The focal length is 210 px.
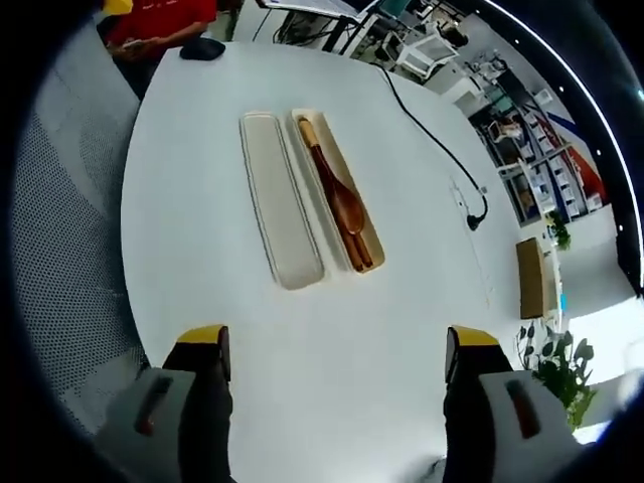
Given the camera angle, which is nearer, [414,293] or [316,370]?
[316,370]

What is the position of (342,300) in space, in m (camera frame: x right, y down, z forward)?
(0.012, 0.072, 0.231)

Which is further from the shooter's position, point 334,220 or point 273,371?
point 334,220

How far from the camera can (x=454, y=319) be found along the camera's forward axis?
0.303 m

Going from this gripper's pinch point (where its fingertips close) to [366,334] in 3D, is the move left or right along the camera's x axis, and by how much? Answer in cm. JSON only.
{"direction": "right", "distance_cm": 3.0}

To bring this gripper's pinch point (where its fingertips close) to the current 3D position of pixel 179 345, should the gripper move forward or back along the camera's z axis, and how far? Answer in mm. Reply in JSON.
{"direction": "back", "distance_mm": 58}

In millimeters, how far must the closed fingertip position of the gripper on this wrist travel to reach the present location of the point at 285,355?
104

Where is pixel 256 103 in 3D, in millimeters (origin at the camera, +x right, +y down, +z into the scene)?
(-115, -202, 262)

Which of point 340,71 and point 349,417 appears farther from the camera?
point 340,71

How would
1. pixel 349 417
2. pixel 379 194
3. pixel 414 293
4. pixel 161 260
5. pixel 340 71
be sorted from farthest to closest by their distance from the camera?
pixel 340 71 → pixel 379 194 → pixel 414 293 → pixel 349 417 → pixel 161 260

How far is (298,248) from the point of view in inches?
8.92

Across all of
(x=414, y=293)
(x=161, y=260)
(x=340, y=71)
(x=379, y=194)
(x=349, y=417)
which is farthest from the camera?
(x=340, y=71)

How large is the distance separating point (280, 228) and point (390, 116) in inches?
14.48

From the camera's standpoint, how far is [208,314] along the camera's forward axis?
0.167 metres

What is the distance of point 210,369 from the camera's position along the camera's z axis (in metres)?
0.063

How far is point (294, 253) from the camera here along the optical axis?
0.732 feet

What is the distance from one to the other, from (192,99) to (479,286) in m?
0.630

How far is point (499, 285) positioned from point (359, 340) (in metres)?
0.459

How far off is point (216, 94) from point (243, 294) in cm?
29.5

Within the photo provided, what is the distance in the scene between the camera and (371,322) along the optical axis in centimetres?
23.7

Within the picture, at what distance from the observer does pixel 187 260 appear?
0.172 m

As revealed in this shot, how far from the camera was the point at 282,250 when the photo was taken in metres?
0.219

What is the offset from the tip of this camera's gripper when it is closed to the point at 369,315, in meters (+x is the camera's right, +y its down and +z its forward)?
(0.034, 0.040, 0.111)

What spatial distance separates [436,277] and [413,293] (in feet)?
0.209

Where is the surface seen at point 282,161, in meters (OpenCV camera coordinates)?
(-0.062, -0.093, 0.250)

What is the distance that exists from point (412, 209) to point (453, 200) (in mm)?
160

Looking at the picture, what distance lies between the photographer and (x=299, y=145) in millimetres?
264
